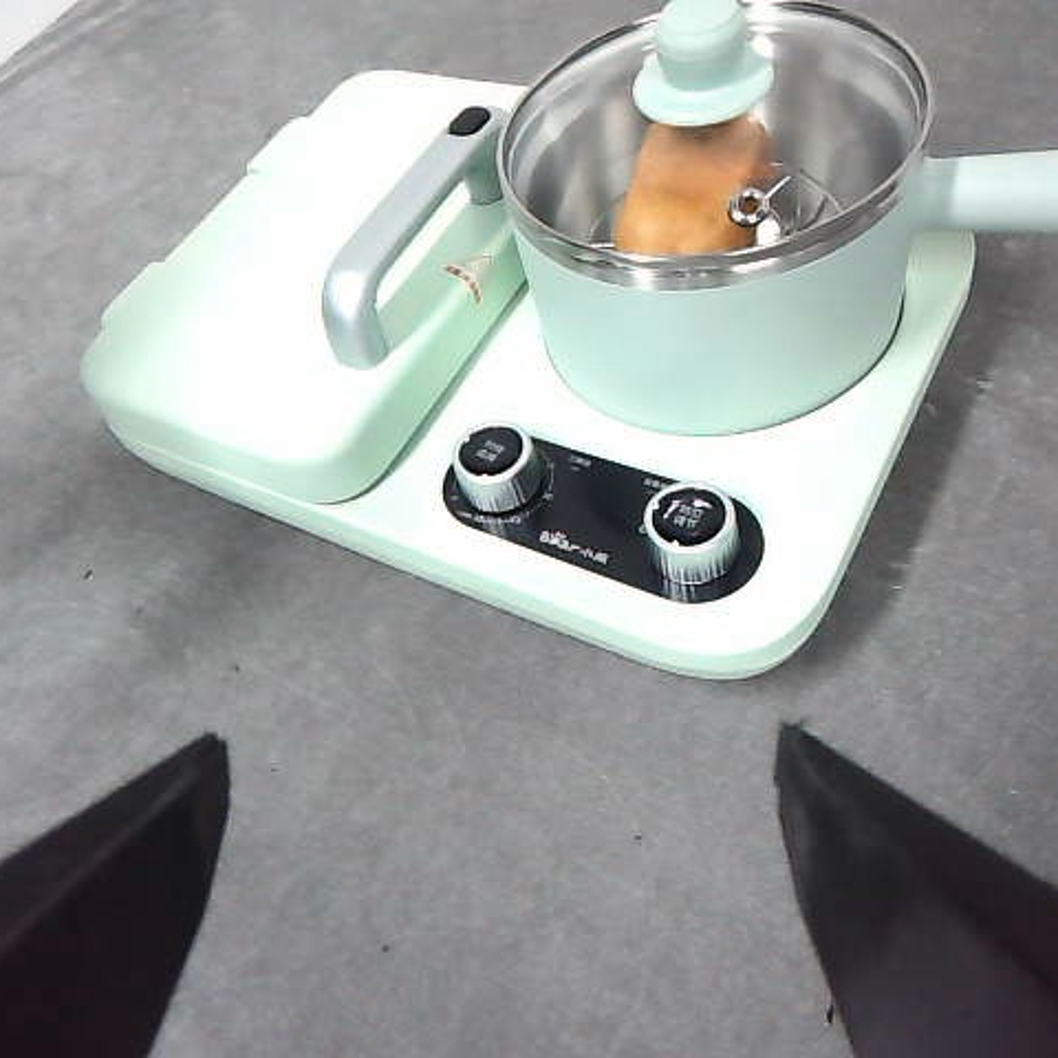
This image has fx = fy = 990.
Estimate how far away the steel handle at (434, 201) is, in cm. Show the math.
True size ≈ 13.2 cm
Edge pixels: (331, 346), (502, 108)
Size in the image = √((502 − 331)² + (346 − 108)²) = 293 px
Depth = focal length × true size / size in the image = 990 × 13.2 / 293 = 44.6 cm
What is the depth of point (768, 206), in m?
0.357
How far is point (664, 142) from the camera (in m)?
0.373
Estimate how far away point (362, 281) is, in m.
0.401
